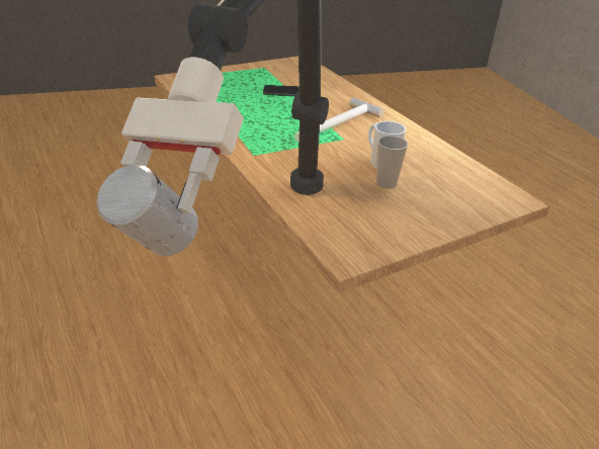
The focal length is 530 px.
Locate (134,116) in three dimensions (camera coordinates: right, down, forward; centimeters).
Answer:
(-21.0, -13.7, 68.5)

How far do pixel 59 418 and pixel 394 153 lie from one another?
1273mm

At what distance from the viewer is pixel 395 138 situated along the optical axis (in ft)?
3.90

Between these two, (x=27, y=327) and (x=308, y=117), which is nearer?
(x=308, y=117)

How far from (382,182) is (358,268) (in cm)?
29.7

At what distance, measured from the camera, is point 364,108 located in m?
1.52

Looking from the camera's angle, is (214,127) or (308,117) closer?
(214,127)

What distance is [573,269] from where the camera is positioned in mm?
2265

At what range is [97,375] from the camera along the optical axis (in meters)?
1.75

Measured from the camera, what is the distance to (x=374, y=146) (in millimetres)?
1263

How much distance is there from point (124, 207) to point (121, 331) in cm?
145.0

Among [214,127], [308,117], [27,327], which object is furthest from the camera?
[27,327]

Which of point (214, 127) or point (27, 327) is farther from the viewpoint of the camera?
point (27, 327)

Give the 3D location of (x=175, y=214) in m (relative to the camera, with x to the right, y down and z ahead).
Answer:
(-0.144, -0.011, 0.623)

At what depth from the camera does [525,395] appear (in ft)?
5.65

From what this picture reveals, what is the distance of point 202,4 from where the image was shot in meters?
0.72

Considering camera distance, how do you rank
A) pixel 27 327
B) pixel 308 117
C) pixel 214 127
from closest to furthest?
pixel 214 127
pixel 308 117
pixel 27 327

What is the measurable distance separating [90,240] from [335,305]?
110.5cm

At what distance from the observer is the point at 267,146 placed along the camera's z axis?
135.3cm

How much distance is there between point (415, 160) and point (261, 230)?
1.21m

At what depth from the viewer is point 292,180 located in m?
1.17

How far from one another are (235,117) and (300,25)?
386mm

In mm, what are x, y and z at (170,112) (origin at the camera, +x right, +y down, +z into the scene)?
(-161, -140, 671)
